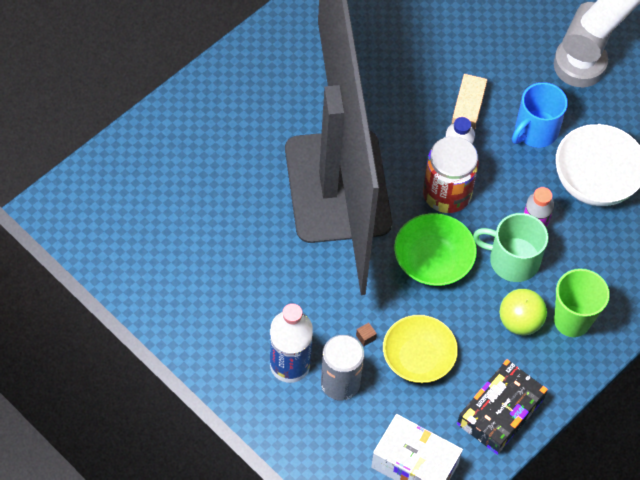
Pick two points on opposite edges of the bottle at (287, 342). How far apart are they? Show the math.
Real size ~ 6.6 cm
Edges: (270, 342), (311, 344)
Apparent size = sqrt((311 - 270)**2 + (344 - 342)**2) = 41 px
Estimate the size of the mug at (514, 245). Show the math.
Real size ~ 11.1 cm
Edges: (502, 220), (531, 277)
Apparent size = sqrt((531 - 502)**2 + (277 - 220)**2) = 64 px
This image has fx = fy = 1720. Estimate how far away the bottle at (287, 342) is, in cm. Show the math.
Depth = focal length * real size / apparent size = 1720 * 6.6 / 41 = 276.9 cm
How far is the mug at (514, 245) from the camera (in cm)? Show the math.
Depth = focal length * real size / apparent size = 1720 * 11.1 / 64 = 298.3 cm
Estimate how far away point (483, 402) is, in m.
2.816
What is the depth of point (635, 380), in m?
3.589
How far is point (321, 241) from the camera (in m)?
2.999
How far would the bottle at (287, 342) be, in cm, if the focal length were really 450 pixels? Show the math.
Depth = focal length * real size / apparent size = 450 * 6.6 / 41 = 72.4 cm
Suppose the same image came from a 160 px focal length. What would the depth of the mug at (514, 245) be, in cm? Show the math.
Depth = focal length * real size / apparent size = 160 * 11.1 / 64 = 27.8 cm
